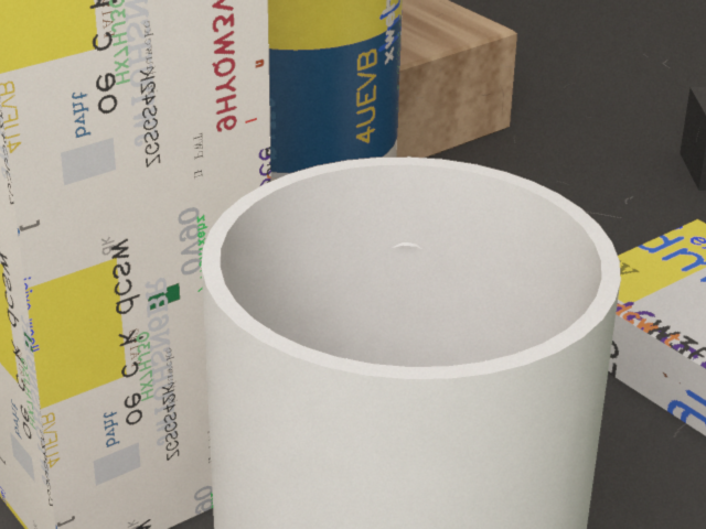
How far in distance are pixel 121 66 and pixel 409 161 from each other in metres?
0.058

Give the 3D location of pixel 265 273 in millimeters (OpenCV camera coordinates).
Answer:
(-16, 2, 262)

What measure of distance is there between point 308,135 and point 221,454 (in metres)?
0.167

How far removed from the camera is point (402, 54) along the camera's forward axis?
47.8 centimetres

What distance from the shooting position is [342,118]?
1.294ft

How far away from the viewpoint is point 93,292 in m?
0.291

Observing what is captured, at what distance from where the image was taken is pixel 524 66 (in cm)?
56.4

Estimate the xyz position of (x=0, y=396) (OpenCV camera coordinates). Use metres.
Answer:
(-0.079, 0.029, 0.318)

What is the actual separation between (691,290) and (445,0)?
17.6cm

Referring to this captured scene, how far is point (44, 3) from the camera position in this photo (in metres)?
0.255

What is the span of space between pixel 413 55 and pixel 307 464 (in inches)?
10.86

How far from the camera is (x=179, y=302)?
30.7 centimetres

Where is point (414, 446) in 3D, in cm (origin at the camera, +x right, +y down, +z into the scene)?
(0.9, 2.8, 21.5)

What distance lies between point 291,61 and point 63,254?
0.392ft

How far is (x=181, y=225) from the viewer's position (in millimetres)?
298

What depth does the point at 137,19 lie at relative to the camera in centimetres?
26.9

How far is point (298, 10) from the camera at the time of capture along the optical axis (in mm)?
374

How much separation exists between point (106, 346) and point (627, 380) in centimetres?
15.3
